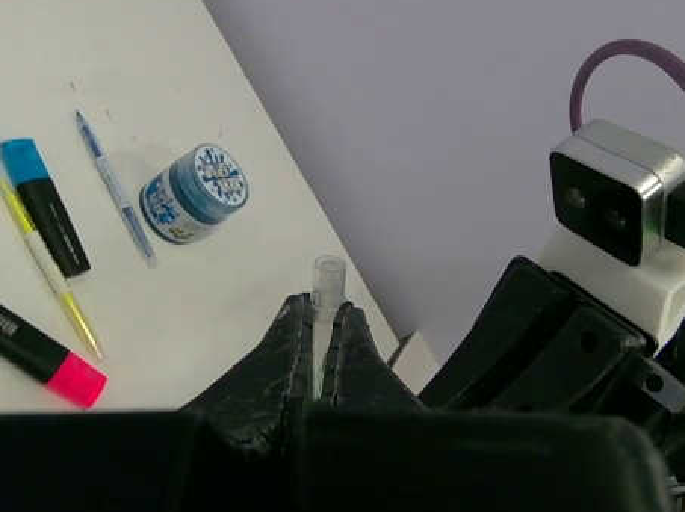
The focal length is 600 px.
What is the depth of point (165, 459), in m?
0.038
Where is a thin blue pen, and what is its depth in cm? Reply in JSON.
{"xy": [111, 180], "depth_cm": 49.1}
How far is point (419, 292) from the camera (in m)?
0.808
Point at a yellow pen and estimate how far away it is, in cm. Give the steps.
Location: (37, 245)
Endpoints: (0, 180), (99, 359)
Apparent size = √((99 − 0)² + (359 − 180)²) = 205 px
Actual size ≈ 14.1 cm
Distance = focal length × actual size ÷ apparent size = 600 × 14.1 ÷ 205 = 41.3 cm
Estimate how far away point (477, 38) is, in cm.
69.2
